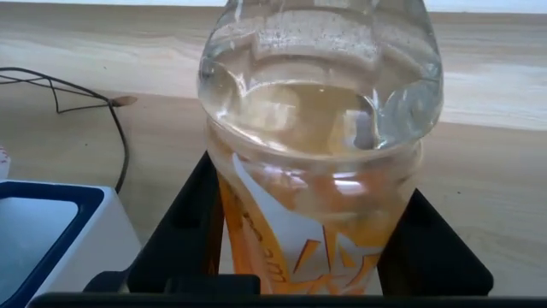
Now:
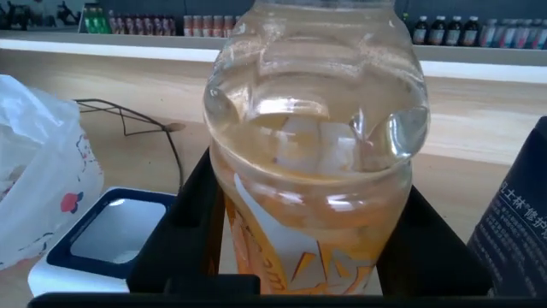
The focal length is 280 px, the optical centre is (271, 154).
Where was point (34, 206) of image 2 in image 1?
out of view
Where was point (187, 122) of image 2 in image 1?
[141, 95]
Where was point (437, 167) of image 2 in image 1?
[439, 135]
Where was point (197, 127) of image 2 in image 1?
[153, 100]
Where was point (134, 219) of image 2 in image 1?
[29, 228]
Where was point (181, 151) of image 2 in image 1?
[129, 128]
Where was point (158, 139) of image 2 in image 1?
[100, 116]
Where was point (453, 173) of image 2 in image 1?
[458, 141]
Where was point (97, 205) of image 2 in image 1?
out of view
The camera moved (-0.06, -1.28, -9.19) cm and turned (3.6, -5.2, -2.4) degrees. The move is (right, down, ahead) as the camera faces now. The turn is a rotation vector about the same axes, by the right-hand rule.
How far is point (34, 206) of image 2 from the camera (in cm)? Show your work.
In image 1: out of view, so can't triangulate
Estimated depth ≈ 28.3 cm
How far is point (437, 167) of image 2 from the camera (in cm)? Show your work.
In image 1: (439, 135)
Lens distortion: small
Corrected for the turn = (439, 135) rotated by (-3.6, 5.2, 2.4) degrees = (476, 160)
Parallax in x = 476 − 437 = 39 px
Pixels from centre = 476 − 271 = 205 px
Depth = (focal length × move right − pixels from centre × move ahead) ÷ parallax = (280 × (-0.06) − 205 × (-9.19)) ÷ 39 = (-16.8 − (-1883.95)) ÷ 39 = 1867.15 ÷ 39 = 47.9 cm
